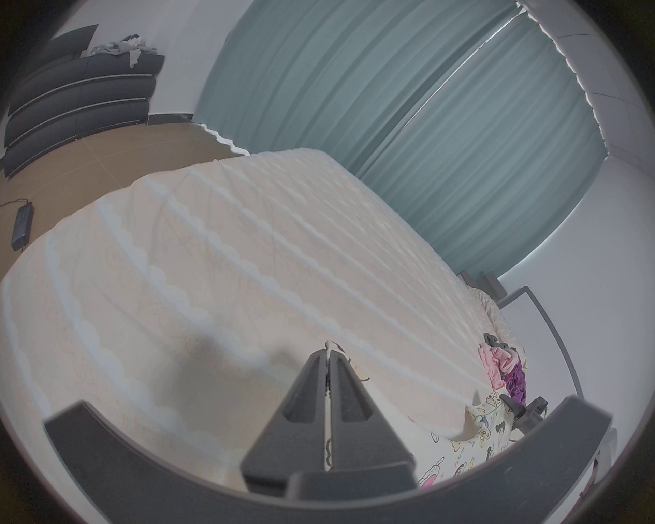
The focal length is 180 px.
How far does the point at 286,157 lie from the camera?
51.9 centimetres

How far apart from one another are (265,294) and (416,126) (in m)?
1.398

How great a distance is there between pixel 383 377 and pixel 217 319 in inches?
8.13

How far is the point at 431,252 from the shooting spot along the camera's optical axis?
0.963m

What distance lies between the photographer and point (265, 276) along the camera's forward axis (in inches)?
7.82

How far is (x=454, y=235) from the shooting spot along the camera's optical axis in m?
1.322

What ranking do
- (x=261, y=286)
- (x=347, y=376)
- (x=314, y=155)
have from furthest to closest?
(x=314, y=155) > (x=261, y=286) > (x=347, y=376)

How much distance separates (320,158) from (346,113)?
2.199ft

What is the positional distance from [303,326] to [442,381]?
1.020ft

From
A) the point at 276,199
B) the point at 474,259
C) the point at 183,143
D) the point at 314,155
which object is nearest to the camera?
the point at 276,199

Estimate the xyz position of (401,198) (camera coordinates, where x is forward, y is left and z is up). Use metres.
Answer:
(1.267, -0.572, 0.486)

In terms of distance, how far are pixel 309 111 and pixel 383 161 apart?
0.690 metres

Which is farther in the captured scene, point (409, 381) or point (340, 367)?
point (409, 381)

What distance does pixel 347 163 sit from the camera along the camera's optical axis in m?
1.256

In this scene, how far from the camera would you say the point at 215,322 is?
134 millimetres

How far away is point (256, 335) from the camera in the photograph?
5.90 inches

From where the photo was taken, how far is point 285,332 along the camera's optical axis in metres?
0.169

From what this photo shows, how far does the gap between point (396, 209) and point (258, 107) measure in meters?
1.468

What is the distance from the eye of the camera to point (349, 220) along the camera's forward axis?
461mm

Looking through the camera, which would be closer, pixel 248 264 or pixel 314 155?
pixel 248 264

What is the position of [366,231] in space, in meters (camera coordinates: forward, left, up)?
(0.487, -0.111, 0.085)

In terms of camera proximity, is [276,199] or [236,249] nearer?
[236,249]

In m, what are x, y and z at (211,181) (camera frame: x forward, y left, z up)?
(0.239, 0.186, 0.129)
